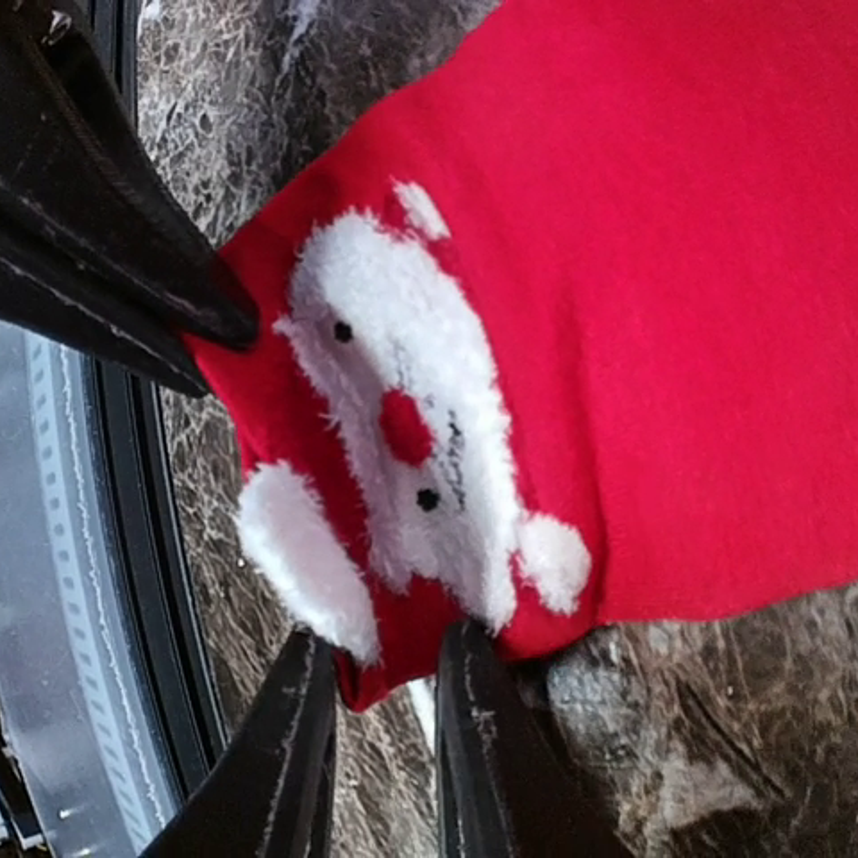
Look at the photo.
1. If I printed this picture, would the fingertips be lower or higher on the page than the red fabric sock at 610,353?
lower
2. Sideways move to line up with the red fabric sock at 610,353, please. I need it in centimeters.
right by 2.5 cm
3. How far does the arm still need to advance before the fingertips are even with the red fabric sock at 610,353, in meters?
0.011 m
